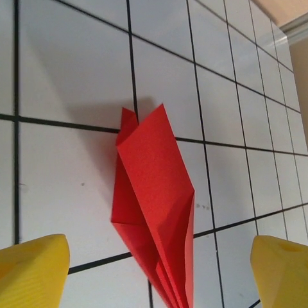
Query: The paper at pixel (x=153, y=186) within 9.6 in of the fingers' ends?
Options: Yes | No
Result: Yes
